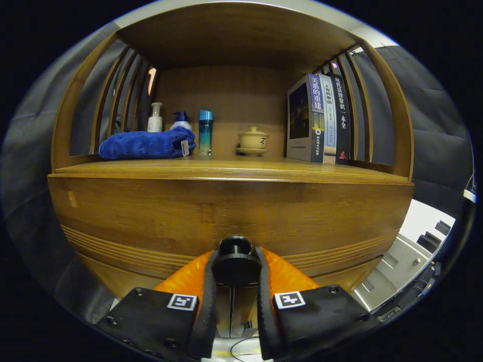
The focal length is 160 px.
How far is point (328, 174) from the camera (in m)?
0.146
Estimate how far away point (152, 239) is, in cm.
14.6
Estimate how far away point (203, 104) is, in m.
0.463
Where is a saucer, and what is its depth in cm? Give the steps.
Position in the image: (251, 151)
Opposite edges: (237, 150), (265, 152)
Span in pixels = sqrt((265 - 237)**2 + (152 - 150)**2) = 28 px
True span ~ 7.4 cm
Depth = focal length * true span / span in pixels = 160 * 7.4 / 28 = 42.3 cm
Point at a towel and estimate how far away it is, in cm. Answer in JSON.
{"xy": [128, 145], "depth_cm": 24.1}
